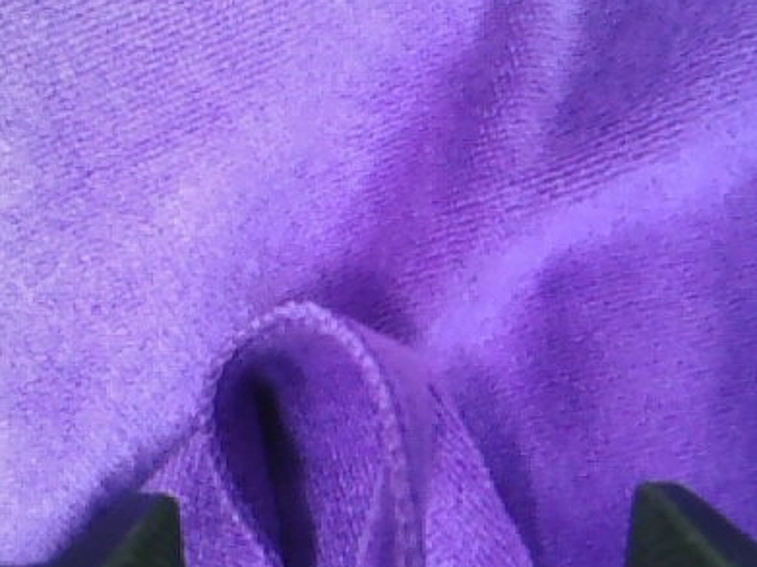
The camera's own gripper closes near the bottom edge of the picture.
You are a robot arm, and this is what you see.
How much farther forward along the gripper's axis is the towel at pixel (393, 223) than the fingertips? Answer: To be level with the towel at pixel (393, 223), the gripper must still advance 1.8 in.
